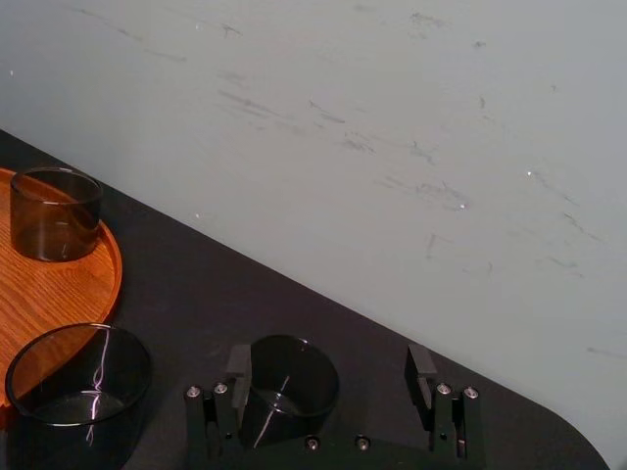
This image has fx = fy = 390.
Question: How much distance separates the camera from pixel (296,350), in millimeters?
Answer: That's 276 millimeters.

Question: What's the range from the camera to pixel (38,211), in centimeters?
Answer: Its depth is about 30.6 centimeters.

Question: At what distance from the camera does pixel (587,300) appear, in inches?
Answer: That's 14.3 inches.

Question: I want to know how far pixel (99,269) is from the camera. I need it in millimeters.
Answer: 340 millimeters from the camera.

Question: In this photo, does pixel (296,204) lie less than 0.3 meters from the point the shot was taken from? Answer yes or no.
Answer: No

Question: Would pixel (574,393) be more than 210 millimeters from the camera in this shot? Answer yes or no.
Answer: Yes

